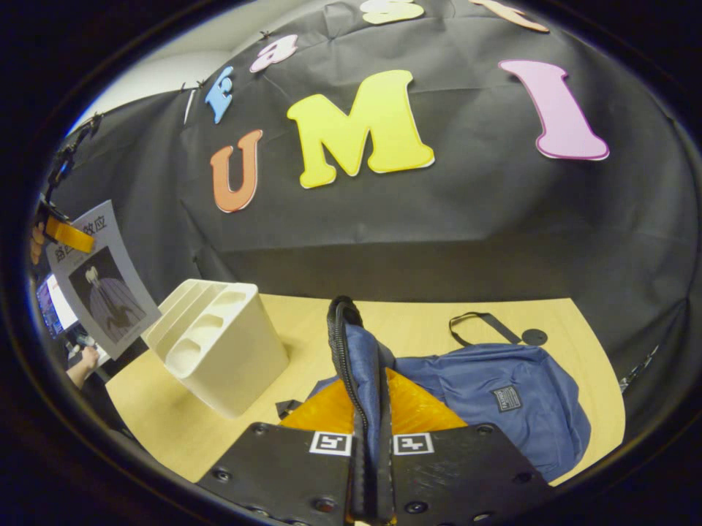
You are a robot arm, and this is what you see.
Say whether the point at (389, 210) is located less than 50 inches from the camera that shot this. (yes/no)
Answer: Yes
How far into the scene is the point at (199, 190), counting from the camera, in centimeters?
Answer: Looks like 80 centimeters.
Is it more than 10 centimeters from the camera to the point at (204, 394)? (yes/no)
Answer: Yes
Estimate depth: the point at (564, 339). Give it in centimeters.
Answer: Maybe 28 centimeters.
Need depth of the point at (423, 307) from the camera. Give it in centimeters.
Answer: Depth: 52 centimeters.
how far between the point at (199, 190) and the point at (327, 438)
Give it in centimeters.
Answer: It's about 107 centimeters.
